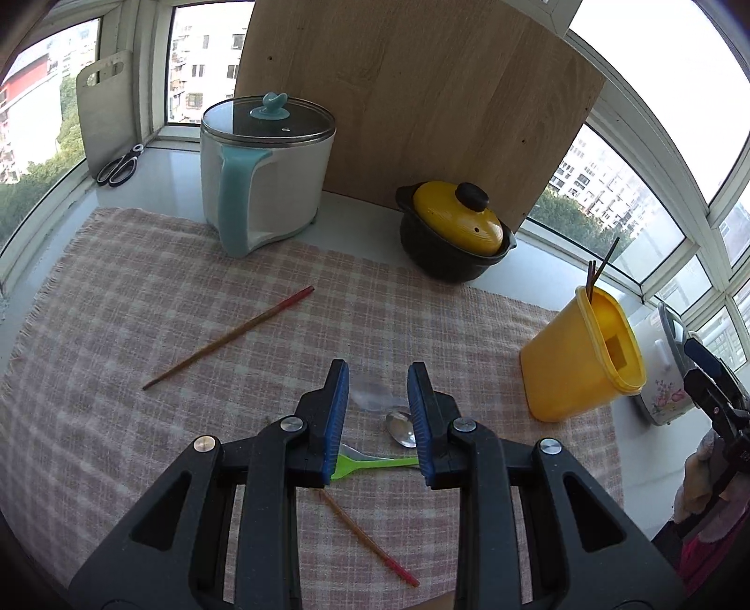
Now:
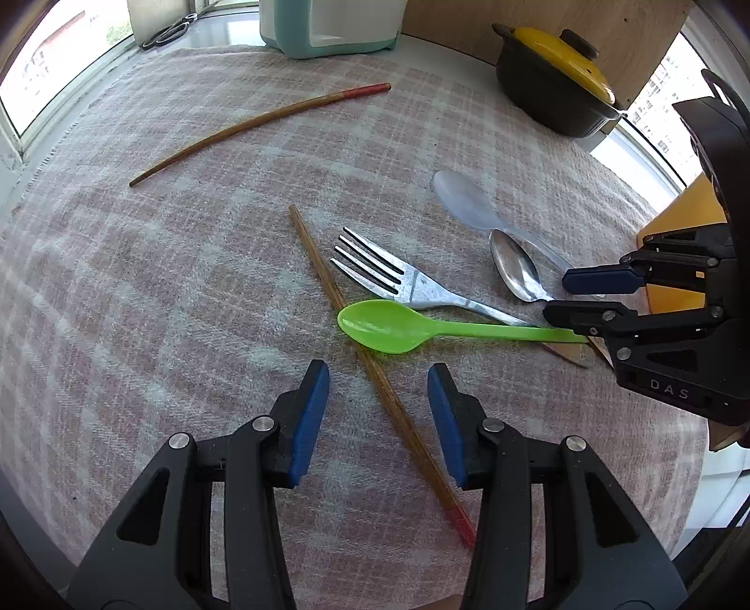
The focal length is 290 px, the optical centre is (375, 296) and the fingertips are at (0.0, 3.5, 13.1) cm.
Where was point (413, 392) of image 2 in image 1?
[352, 507]
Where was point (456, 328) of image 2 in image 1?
[370, 464]
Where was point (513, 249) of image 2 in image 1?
[400, 420]
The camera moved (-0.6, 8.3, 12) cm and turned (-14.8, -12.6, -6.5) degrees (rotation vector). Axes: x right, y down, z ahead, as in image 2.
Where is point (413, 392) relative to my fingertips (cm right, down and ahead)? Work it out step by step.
In image 1: (352, 507)
Lens distortion: too large to triangulate
Depth ≈ 12.9 cm
Right of the camera ≈ 1.8 cm
Down from the camera ≈ 4.4 cm
From the fingertips = (right, down, depth) - fingertips = (1.8, 4.4, 12.9) - (0.0, 3.5, 13.1) = (1.8, 0.9, -0.2) cm
Would the fingertips close on that exact spot? yes
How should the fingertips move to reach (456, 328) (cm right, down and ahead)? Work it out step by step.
In image 1: (370, 464)
Lens distortion: too large to triangulate
Depth ≈ 13.4 cm
Right of the camera = (x - centre x) * depth / focal length = (456 - 375) * 13.4 / 290 = 3.7 cm
Down from the camera = (y - centre y) * depth / focal length = (328 - 296) * 13.4 / 290 = 1.5 cm
From the fingertips = (right, down, depth) - fingertips = (3.7, 1.5, 13.4) - (0.0, 3.5, 13.1) = (3.7, -2.0, 0.3) cm
Would the fingertips close on that exact spot? no
